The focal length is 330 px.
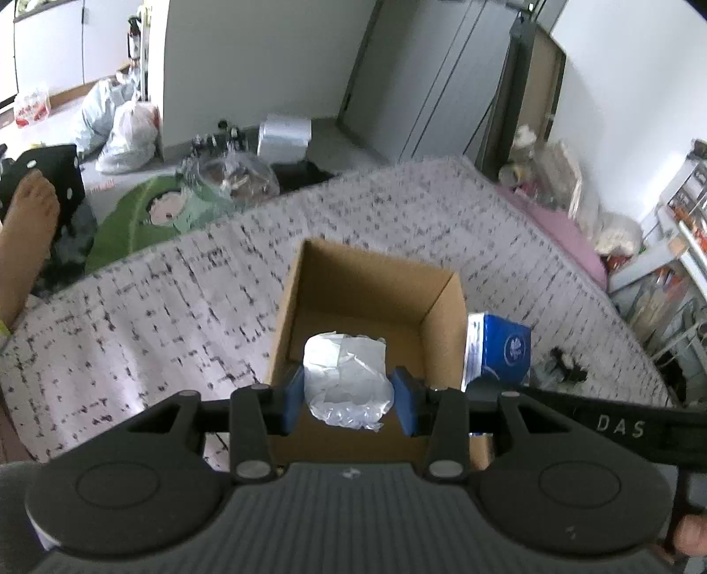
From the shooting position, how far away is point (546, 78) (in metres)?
0.691

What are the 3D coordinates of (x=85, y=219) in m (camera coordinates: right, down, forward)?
(-0.872, -0.251, 0.800)

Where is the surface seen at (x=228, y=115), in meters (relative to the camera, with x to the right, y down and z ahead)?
(-0.489, -0.726, 1.115)

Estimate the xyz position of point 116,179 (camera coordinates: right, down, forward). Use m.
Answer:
(-0.873, -0.432, 0.946)

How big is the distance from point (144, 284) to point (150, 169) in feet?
3.335

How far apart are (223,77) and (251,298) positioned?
109.1cm

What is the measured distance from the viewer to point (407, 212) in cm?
48.8

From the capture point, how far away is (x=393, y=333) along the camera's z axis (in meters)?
0.345

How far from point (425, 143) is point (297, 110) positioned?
0.599m

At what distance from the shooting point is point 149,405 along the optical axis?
235mm

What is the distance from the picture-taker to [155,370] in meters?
0.256

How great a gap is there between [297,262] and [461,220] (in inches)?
13.93

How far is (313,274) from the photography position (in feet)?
1.021

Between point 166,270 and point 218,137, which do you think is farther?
point 218,137

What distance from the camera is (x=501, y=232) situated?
524 mm

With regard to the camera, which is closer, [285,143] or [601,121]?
[601,121]

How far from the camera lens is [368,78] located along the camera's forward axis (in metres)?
1.283

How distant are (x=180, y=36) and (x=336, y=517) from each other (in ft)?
4.080

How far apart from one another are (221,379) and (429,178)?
1.581ft

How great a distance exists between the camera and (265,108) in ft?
3.954

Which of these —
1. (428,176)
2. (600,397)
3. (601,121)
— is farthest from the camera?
(601,121)

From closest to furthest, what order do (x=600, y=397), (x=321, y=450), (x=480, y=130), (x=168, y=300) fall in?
1. (x=321, y=450)
2. (x=168, y=300)
3. (x=600, y=397)
4. (x=480, y=130)
